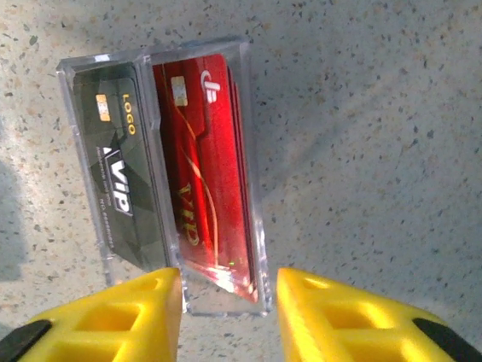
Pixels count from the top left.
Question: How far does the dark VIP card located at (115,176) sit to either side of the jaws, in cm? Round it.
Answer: Close to 5 cm left.

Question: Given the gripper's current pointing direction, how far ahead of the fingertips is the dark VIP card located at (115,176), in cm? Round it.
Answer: Something like 6 cm.

